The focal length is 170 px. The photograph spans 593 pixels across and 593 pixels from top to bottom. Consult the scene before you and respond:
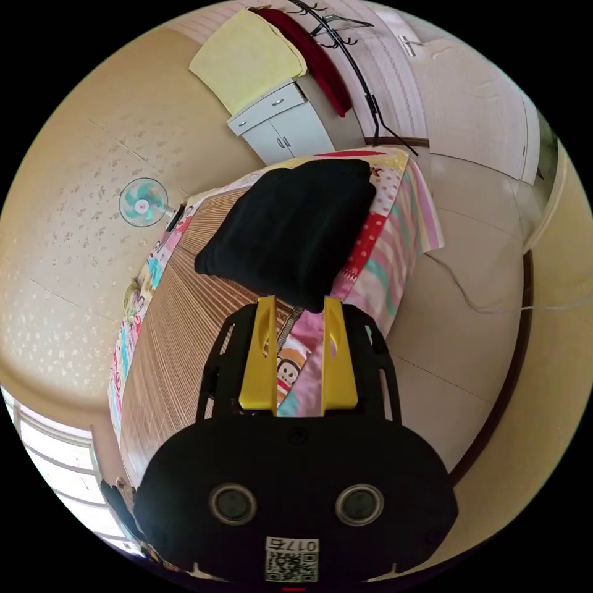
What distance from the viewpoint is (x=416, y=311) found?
634 mm

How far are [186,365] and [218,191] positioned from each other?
66.6 cm

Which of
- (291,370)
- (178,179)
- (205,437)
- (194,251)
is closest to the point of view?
(205,437)

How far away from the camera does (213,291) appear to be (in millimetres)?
354

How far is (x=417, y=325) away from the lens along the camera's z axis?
0.61m

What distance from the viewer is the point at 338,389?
0.207ft

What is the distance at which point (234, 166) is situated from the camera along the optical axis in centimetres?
122.7

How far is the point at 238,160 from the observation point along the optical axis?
1220mm

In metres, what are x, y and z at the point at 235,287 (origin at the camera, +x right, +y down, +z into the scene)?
(-0.115, -0.029, 0.320)

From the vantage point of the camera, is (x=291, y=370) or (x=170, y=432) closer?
(x=291, y=370)

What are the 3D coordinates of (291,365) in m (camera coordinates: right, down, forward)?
(-0.005, 0.076, 0.202)

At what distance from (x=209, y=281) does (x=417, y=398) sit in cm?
81.5

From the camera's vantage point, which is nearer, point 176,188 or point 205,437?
point 205,437

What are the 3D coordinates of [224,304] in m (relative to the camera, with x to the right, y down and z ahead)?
(-0.138, 0.004, 0.320)

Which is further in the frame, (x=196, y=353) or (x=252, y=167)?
(x=252, y=167)

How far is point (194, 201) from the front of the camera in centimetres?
81.9

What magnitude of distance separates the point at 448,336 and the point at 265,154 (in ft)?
6.18

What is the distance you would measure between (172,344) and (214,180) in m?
1.44

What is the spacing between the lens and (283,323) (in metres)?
0.22

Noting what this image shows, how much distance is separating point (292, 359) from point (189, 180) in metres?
1.59

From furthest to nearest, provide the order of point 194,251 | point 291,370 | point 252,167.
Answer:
point 252,167, point 194,251, point 291,370

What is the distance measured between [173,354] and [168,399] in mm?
123

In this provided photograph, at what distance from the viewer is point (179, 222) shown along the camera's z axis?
0.85 meters
